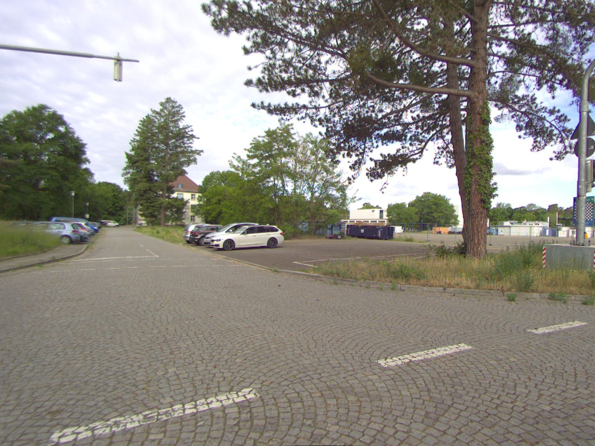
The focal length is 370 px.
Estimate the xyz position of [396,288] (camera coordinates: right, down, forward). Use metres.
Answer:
(2.51, 1.61, 9.12)

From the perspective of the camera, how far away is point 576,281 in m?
8.58

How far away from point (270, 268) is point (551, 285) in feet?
26.9

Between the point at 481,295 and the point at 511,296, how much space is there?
62 cm

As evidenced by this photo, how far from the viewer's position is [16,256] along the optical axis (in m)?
14.9

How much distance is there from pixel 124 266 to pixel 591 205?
48.1 feet

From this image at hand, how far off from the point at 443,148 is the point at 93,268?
55.7 feet

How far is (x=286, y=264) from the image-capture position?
13.8 metres

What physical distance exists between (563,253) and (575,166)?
2.52 metres

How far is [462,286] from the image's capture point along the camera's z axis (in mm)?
8649

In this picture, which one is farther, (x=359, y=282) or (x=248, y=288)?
(x=359, y=282)

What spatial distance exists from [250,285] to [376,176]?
12.9m

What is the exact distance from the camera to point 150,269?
11.7m

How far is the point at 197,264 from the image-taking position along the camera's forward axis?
13513 mm

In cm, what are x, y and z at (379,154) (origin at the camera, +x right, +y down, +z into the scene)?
(435, -352, 1915)

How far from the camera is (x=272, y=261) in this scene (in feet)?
48.1

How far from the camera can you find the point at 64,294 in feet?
25.5

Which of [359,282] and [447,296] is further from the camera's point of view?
[359,282]

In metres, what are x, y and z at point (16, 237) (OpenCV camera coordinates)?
(-11.96, 0.59, 16.55)

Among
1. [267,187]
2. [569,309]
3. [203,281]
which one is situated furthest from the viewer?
[267,187]

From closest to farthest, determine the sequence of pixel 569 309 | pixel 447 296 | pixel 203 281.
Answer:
pixel 569 309 → pixel 447 296 → pixel 203 281

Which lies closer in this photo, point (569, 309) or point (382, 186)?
point (569, 309)

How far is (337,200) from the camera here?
34.0 meters
